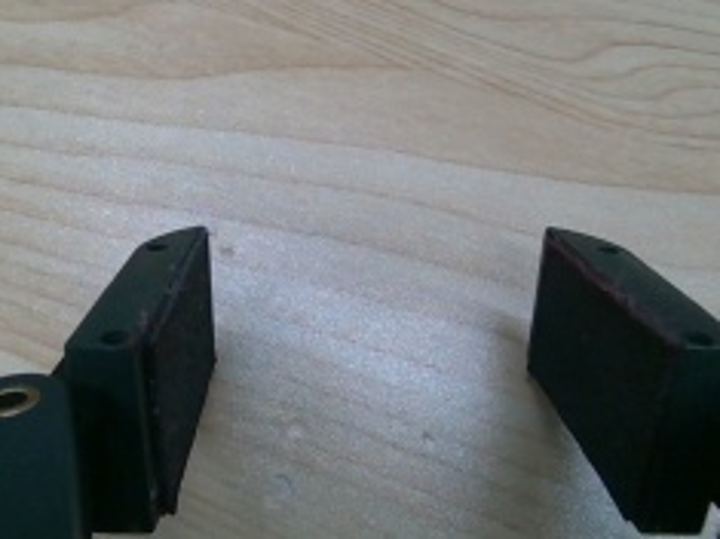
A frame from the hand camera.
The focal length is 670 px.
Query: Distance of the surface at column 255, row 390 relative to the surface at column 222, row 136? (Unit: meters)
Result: ~0.053 meters
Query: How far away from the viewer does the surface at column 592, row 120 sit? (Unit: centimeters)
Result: ~13.9 centimeters
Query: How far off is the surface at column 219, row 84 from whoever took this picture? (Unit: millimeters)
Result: ~138 millimeters
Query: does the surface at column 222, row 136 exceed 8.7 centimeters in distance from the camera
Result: yes
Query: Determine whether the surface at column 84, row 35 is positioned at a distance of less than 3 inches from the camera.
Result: no
